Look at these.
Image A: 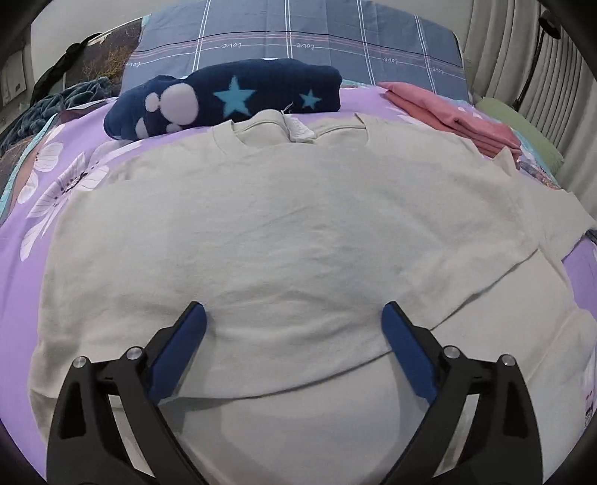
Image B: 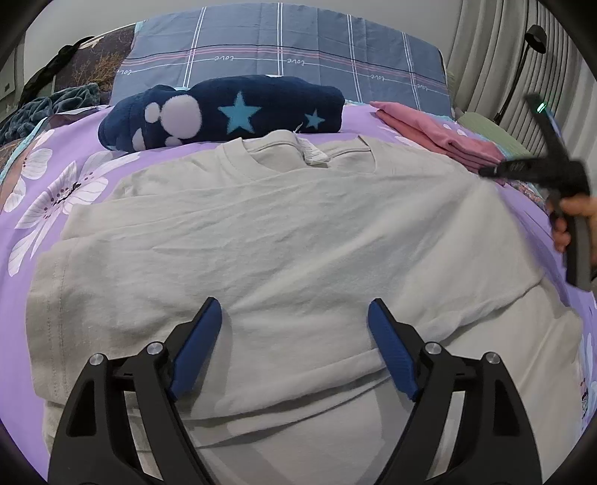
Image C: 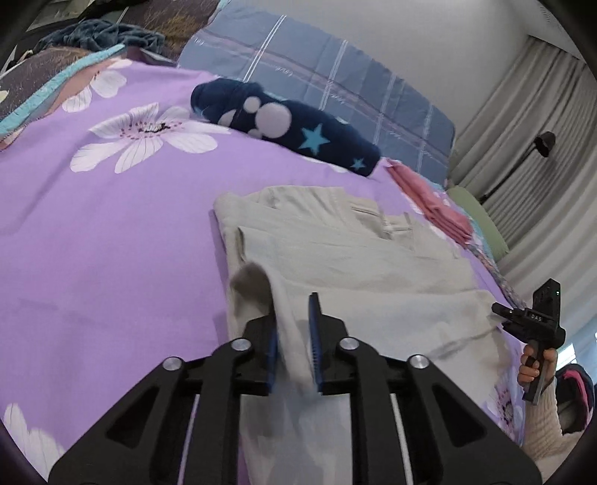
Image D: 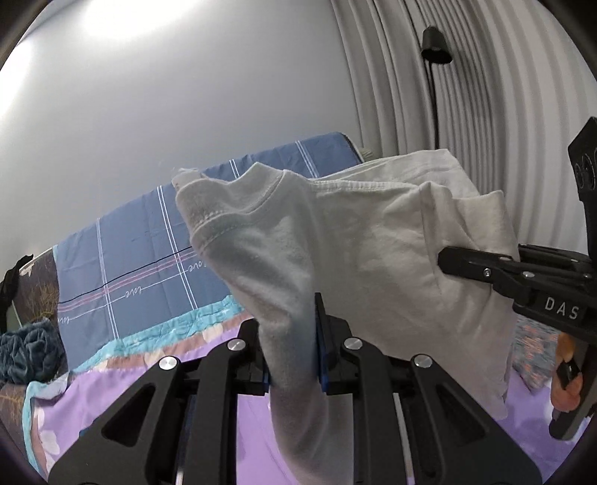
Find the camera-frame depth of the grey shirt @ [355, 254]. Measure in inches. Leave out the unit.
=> 5.8
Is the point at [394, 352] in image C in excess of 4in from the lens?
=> yes
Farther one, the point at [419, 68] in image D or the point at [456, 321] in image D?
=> point at [419, 68] in image D
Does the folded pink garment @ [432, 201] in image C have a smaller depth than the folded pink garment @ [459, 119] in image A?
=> no
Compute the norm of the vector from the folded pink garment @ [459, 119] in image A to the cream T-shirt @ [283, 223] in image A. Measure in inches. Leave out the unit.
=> 10.9
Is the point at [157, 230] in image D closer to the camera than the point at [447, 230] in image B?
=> no
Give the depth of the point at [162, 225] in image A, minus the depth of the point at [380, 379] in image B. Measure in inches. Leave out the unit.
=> 1.3
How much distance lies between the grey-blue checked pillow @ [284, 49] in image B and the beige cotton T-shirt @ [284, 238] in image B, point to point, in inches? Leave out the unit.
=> 32.8
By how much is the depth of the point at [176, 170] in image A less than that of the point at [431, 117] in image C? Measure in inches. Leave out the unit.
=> 33.1
